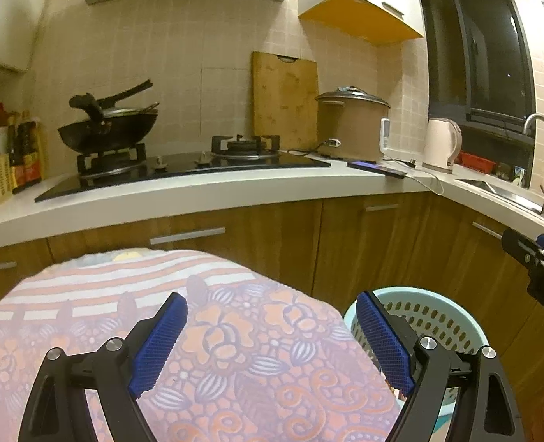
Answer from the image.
closest between the floral pink cloth at column 234, row 363 and the spot at pixel column 194, row 179:
floral pink cloth at column 234, row 363
extra depth of the spot at pixel column 199, row 60 over the spot at pixel column 312, row 397 (centimeters):
60.3
distance from camera to the spot at pixel column 227, row 69 (centimeters):
82.9
the spot at pixel column 435, row 115 depth from viewpoint (centimeters):
108.2
the spot at pixel column 285, row 239 camera distance (centimeters):
52.3
